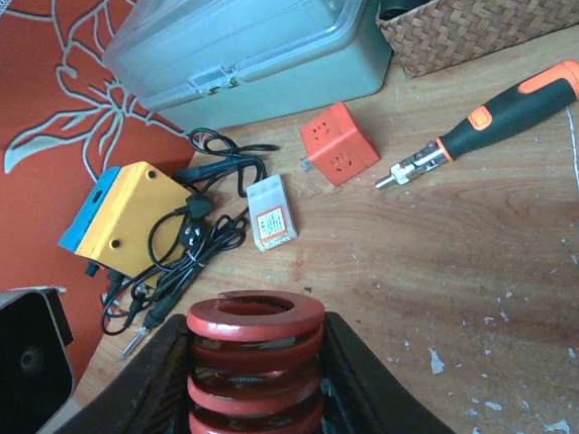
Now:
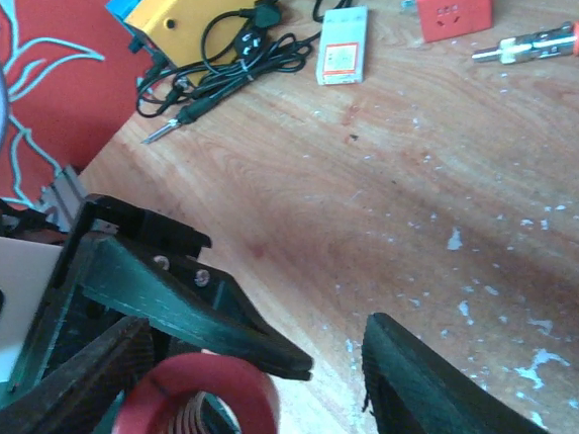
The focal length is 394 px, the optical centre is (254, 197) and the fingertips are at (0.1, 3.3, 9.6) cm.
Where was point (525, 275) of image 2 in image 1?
[515, 376]
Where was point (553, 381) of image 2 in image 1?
out of view
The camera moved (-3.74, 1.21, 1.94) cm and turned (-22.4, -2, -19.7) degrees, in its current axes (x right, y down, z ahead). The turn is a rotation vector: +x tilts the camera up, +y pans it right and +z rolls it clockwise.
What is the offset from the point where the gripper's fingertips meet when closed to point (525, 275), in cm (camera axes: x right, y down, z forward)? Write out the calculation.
In image 1: (515, 376)
Lens distortion: small
Without the rotation = (515, 376) rotated by (22.4, 2, 19.7) degrees = (457, 285)
Disparity in x = 457 − 525 = -68 px
Pixels from centre = 457 − 254 = 203 px
Depth = (focal length × move right − pixels from centre × move ahead) / disparity = (394 × (-3.74) − 203 × 1.94) / (-68) = (-1473.56 − 393.82) / (-68) = -1867.38 / (-68) = 27.5 cm
Right of the camera ≈ 19.3 cm
Down from the camera ≈ 5.5 cm
From the fingertips = (right, down, depth) − fingertips = (19.3, 5.5, 27.5) − (0.1, 3.3, 9.6) = (19.2, 2.2, 17.9) cm
Between the fingers? no
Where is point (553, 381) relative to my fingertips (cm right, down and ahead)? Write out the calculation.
In image 1: out of view, so can't triangulate
Estimated depth ≈ 23.8 cm
Right of the camera ≈ 18.3 cm
Down from the camera ≈ 11.3 cm
From the fingertips = (right, down, depth) − fingertips = (18.3, 11.3, 23.8) − (0.1, 3.3, 9.6) = (18.2, 8.0, 14.2) cm
Between the fingers? no
